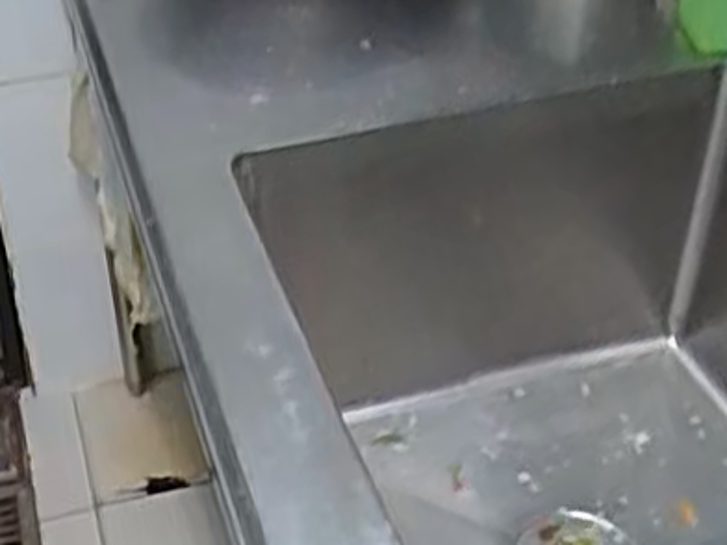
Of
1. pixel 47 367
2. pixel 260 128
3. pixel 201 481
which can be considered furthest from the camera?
pixel 47 367

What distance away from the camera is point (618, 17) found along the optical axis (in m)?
1.33

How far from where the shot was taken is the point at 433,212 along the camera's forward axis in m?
1.19

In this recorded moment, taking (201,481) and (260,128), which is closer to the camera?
(260,128)

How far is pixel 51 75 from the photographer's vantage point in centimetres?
162.3

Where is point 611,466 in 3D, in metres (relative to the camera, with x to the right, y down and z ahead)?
(0.247, 0.195, 1.224)

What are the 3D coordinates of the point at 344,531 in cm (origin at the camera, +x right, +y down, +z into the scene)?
(-1.2, 15.4, 71.0)

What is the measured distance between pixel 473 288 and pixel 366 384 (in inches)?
6.01

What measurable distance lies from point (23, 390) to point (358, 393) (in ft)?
3.00

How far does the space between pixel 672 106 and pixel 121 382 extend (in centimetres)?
111.5

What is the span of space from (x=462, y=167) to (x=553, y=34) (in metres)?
0.26

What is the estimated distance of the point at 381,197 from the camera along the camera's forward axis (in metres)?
1.16

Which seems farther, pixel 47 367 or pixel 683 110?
pixel 47 367

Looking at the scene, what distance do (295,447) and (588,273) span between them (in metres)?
0.59

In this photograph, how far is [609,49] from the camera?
1325 millimetres

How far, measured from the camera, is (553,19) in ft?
4.37

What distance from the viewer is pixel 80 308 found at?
6.301ft

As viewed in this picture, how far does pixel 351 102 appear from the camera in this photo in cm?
113.1

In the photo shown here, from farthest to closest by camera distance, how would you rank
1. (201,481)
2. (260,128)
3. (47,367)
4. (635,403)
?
(47,367)
(201,481)
(635,403)
(260,128)

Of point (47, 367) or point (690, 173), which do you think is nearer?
point (690, 173)

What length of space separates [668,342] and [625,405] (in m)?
0.10

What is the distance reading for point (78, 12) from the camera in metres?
1.40

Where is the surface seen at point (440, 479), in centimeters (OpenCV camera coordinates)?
(7.6, 20.8, 121.0)
